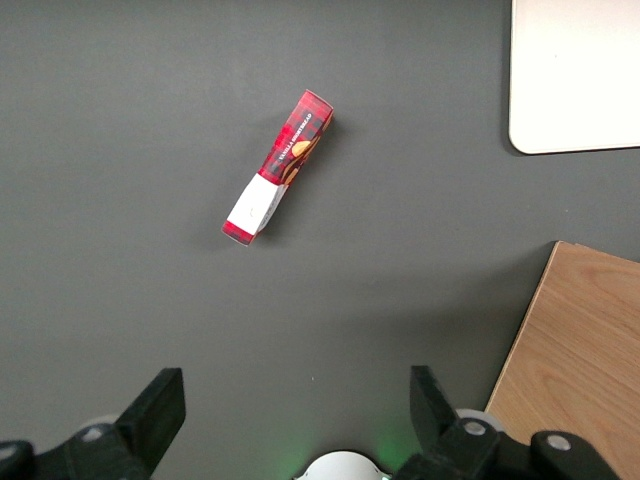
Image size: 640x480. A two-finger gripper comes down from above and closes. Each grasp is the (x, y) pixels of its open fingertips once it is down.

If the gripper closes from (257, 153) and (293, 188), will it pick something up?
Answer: Yes

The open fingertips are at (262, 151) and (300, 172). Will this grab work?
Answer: Yes

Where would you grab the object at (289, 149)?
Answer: [[259, 159], [292, 180]]

